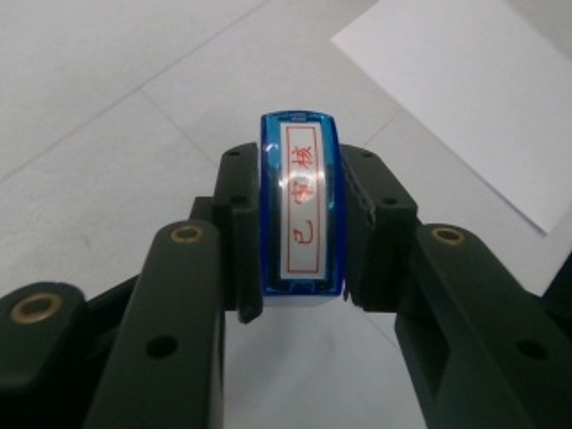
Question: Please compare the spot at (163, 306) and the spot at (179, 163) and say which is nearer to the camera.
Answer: The spot at (163, 306).

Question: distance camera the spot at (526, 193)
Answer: About 198 mm.

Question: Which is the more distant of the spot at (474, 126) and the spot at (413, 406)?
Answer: The spot at (474, 126).

